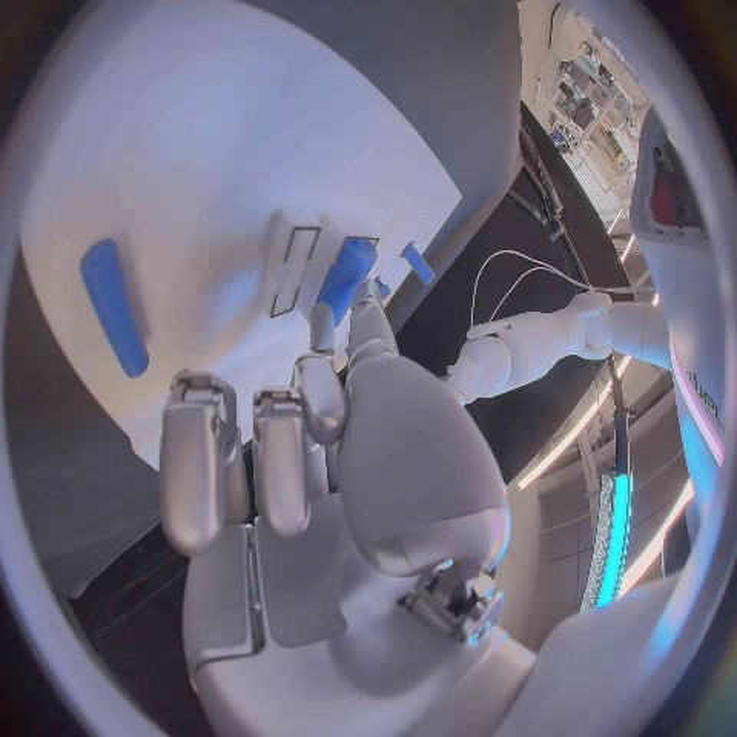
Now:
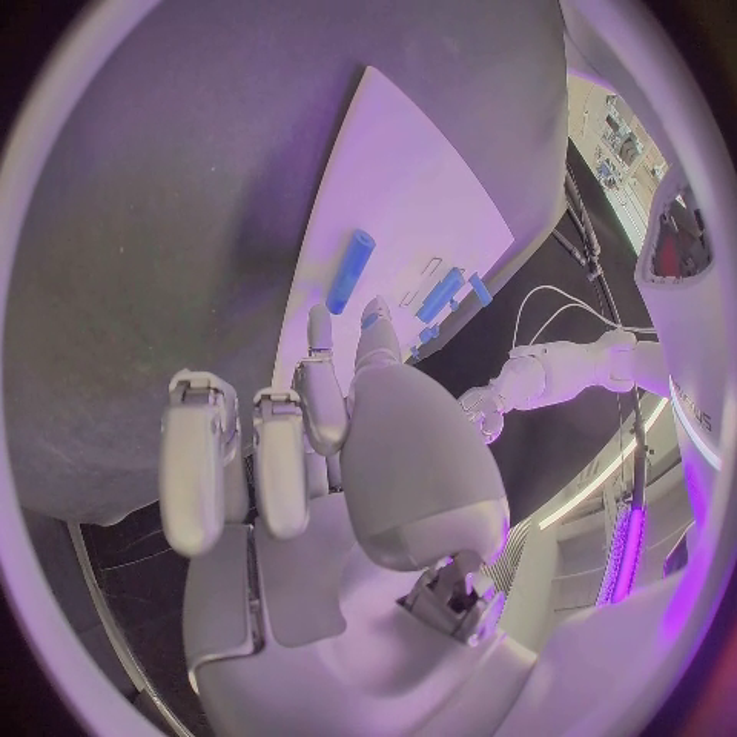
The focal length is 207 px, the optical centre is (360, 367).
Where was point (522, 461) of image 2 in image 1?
[494, 433]
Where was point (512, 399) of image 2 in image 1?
[473, 392]
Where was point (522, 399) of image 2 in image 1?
[486, 388]
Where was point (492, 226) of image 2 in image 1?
[424, 172]
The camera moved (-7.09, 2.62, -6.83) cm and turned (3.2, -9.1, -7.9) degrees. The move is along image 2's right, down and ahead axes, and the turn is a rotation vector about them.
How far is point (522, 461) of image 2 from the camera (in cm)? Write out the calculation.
Same point in image 1: (494, 433)
Lens distortion: too large to triangulate
Depth by eye ≈ 86.3 cm
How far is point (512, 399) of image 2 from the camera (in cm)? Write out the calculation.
Same point in image 1: (473, 392)
Lens distortion: too large to triangulate
Depth by eye ≈ 35.6 cm
